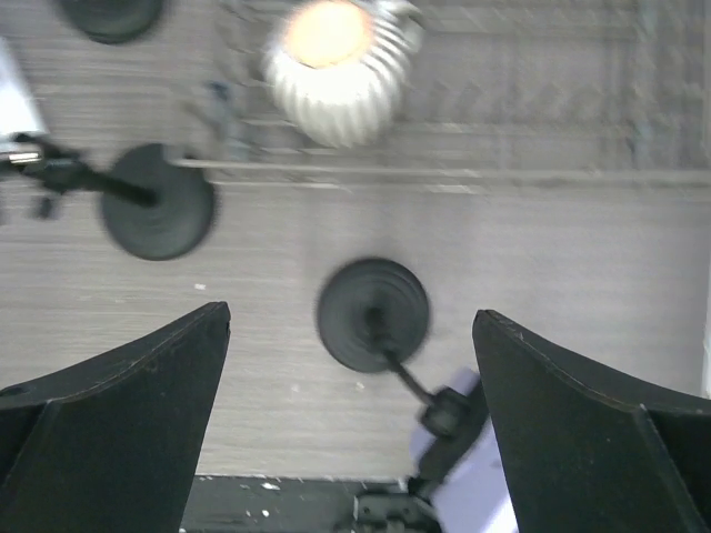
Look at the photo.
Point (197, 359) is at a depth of 4.7 in.
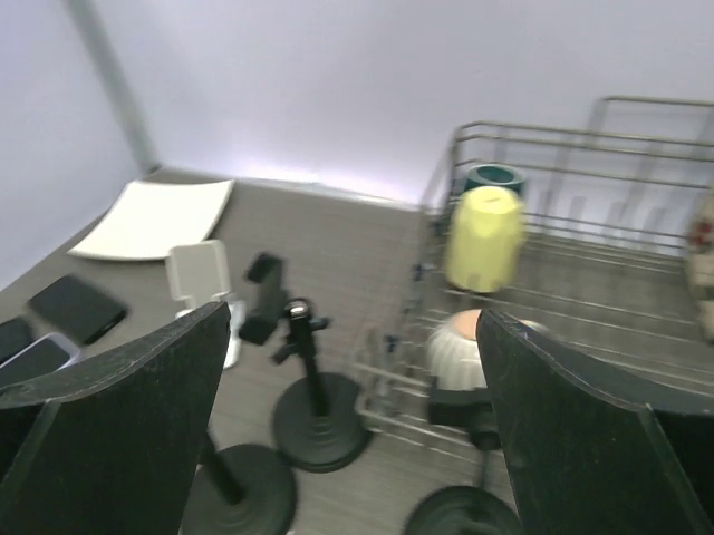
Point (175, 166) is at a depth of 37.6 in.
